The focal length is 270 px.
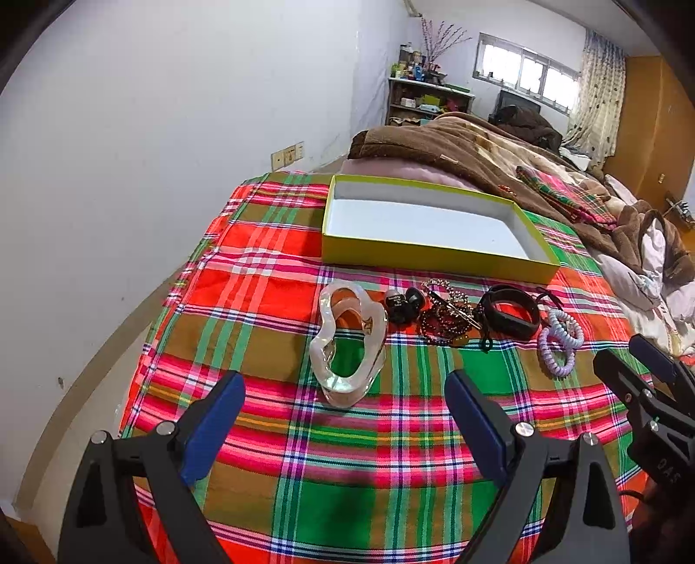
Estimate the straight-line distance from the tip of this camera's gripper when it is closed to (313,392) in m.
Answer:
0.06

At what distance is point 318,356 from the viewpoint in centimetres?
15.2

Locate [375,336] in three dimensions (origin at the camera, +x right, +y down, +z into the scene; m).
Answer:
(0.019, 0.023, 0.164)

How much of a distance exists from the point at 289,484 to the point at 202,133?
98.1cm

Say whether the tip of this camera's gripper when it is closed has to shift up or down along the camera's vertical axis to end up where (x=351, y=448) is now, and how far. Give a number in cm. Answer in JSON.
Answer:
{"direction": "down", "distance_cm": 5.8}

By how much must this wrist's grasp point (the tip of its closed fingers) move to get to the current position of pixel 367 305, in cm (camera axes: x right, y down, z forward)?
(1.7, -3.0, 5.2)

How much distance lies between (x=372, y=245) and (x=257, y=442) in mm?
186

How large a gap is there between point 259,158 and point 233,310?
1.03 meters

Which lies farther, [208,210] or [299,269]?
[208,210]

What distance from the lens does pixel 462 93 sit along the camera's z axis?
1.50 m

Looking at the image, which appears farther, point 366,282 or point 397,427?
point 366,282

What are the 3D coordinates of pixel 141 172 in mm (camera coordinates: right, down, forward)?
(-597, -375, 554)

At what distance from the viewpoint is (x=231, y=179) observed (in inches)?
35.87

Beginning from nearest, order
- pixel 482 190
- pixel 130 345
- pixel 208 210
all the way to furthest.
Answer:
pixel 482 190 → pixel 130 345 → pixel 208 210

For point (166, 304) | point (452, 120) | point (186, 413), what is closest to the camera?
point (186, 413)

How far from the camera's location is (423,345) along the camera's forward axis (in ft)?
0.66

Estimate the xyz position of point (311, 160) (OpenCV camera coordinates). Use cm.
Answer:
(-17.5, -76.4, 132.7)

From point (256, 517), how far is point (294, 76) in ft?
4.57

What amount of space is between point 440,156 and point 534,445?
0.57m

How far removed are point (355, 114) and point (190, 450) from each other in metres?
1.95

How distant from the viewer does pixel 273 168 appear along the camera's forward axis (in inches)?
43.09

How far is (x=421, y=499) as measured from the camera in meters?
0.12

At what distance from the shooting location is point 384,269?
25.5cm

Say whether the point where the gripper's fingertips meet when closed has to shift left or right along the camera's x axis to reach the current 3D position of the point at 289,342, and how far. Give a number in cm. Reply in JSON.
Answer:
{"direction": "left", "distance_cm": 4.1}

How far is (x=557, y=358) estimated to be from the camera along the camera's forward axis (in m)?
0.19

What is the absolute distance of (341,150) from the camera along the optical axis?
156.3 cm

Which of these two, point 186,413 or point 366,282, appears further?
point 366,282
